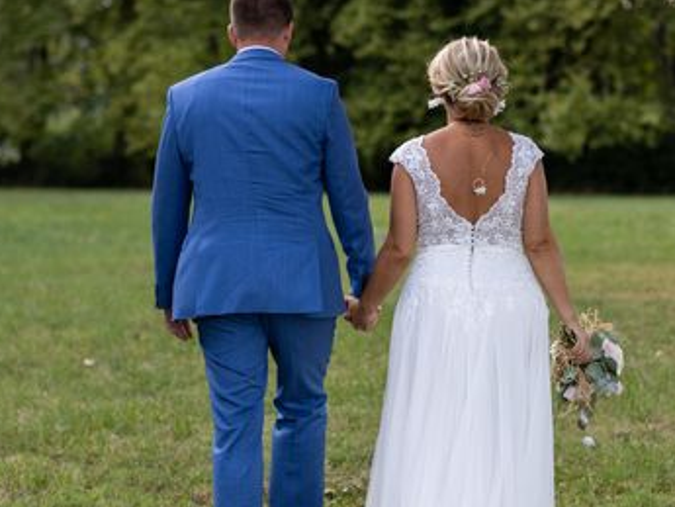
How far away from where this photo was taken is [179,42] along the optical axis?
1639 inches

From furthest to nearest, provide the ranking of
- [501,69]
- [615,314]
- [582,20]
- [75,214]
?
[582,20]
[75,214]
[615,314]
[501,69]

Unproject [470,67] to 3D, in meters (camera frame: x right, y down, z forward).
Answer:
(0.43, -0.59, 4.51)

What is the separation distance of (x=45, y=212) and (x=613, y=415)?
20.9 m

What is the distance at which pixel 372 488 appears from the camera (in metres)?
4.78

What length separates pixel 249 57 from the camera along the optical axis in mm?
4933

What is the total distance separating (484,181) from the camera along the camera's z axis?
15.1ft

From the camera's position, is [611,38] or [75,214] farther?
[611,38]

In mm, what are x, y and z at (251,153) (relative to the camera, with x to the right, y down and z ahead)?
(-296, -342, 4854)

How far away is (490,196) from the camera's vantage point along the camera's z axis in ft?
15.1

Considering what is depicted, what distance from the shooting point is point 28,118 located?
149 feet

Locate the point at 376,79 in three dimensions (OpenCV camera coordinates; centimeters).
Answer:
(116, -516, 4192)

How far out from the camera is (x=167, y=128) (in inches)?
195

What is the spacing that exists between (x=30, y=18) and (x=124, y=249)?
28277 mm

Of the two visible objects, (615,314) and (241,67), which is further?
(615,314)

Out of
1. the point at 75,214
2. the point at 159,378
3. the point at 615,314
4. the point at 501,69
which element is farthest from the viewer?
the point at 75,214

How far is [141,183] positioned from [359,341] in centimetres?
3537

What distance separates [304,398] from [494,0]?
117ft

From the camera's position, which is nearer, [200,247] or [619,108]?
[200,247]

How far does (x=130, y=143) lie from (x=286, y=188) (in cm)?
3959

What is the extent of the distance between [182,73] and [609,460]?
114 feet

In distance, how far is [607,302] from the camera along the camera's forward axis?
43.5ft

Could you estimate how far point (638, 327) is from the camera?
11553 millimetres
